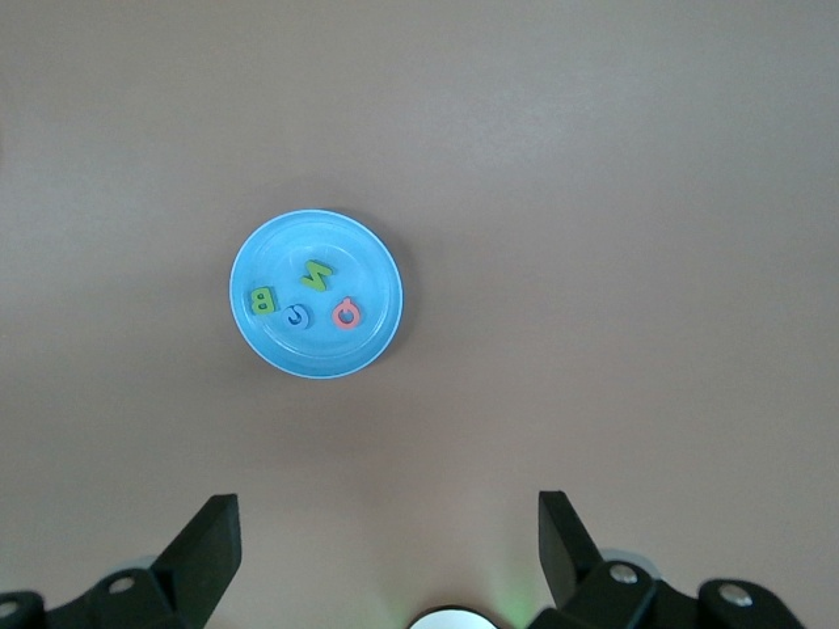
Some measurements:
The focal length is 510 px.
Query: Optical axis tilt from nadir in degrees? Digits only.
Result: 15
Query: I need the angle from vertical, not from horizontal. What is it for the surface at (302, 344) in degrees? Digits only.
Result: 80
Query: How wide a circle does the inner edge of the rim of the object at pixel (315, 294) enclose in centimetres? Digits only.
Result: 18.7
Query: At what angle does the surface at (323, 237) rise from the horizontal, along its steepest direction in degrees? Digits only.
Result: 10
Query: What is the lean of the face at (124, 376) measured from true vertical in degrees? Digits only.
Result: 90
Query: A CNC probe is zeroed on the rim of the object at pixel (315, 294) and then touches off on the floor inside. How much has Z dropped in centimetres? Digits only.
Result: 1.9
